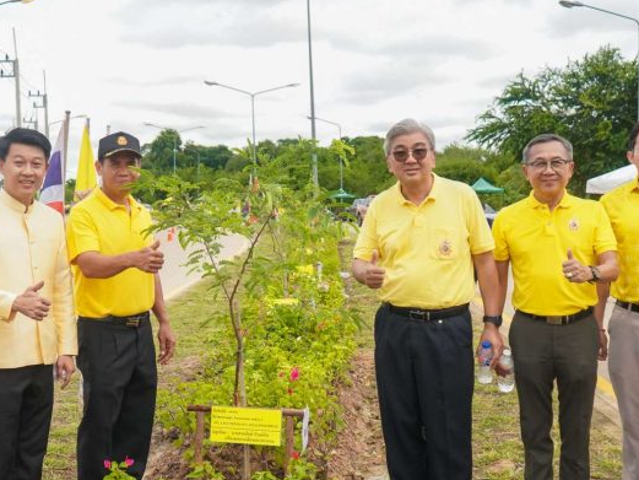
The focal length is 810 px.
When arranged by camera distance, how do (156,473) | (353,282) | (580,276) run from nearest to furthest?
(580,276), (156,473), (353,282)

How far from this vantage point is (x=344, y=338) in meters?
8.22

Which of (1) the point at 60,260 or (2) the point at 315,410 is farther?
(2) the point at 315,410

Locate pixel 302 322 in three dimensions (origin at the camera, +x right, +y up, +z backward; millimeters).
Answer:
(-167, -789, -7732)

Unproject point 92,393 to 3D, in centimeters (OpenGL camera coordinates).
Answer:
(-113, -77, -397)

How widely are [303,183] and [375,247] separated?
1.76 feet

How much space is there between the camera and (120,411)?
4191mm

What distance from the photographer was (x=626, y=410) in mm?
4215

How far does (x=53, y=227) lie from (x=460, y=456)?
7.64 feet

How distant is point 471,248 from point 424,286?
342 millimetres

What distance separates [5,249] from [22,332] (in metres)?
0.39

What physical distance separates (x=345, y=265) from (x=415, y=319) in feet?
52.6

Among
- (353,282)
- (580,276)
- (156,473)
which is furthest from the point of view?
(353,282)

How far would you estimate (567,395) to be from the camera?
412cm

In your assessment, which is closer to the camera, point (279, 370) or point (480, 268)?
point (480, 268)

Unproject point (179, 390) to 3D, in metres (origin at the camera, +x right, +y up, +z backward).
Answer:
(-0.97, -1.04, -5.52)

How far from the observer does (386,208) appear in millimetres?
4240

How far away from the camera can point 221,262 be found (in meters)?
4.08

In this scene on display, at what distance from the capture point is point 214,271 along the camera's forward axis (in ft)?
13.4

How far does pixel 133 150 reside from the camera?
4029 millimetres

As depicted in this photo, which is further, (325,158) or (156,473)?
(156,473)

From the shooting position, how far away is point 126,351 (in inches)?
158

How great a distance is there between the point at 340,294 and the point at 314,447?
18.1 ft
